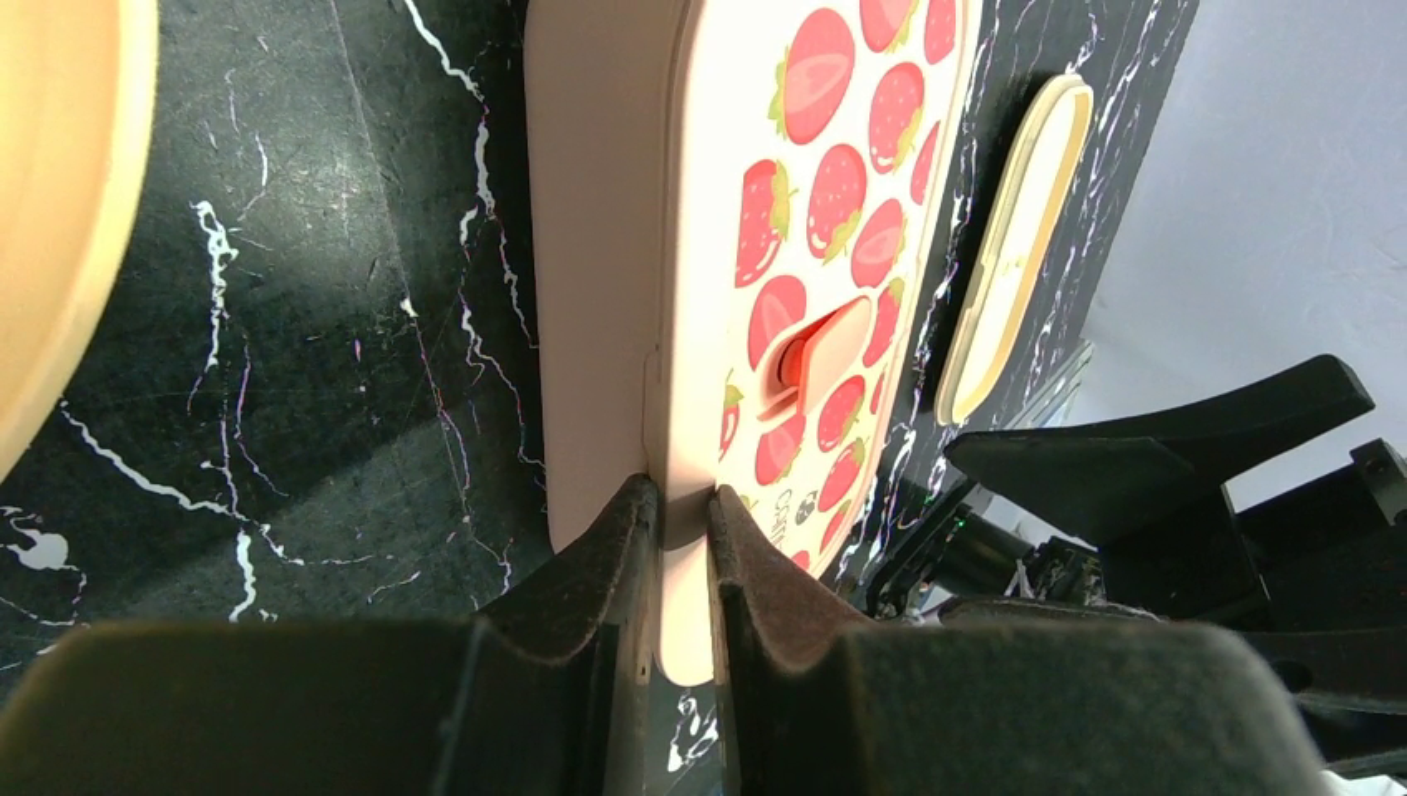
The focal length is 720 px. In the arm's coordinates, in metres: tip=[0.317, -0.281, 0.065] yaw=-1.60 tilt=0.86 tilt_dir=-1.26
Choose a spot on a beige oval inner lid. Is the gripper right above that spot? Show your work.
Beige oval inner lid: at (75, 45)
Spot straight below the gripper: (563, 418)
Offset right in the picture ≈ -0.064 m
Offset up in the picture ≈ 0.088 m
Picture right, in the arm's axes = (cos(yaw), sin(yaw)) = (cos(-1.60), sin(-1.60)) = (-0.029, -1.000)
Picture up, in the arm's axes = (-sin(yaw), cos(yaw)) = (1.000, -0.029)
Move = offset right × picture right + offset up × picture up = -0.064 × (-0.029, -1.000) + 0.088 × (1.000, -0.029) = (0.090, 0.061) m
Goal = tip + move = (0.317, -0.281) + (0.090, 0.061) = (0.407, -0.220) m
Length of the move = √(0.090² + 0.061²) = 0.109 m
Lined up (within 0.02 m)? 0.109 ≥ 0.02, so no
